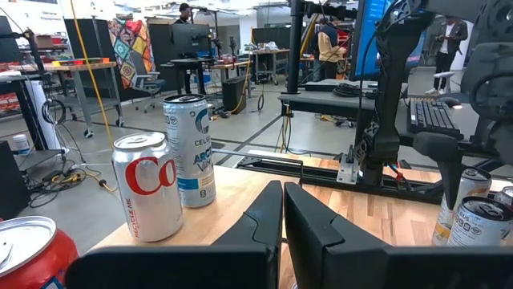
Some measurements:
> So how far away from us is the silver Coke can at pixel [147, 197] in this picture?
Roughly 280 mm from the viewpoint.
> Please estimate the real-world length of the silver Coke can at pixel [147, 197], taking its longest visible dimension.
128 mm end to end.
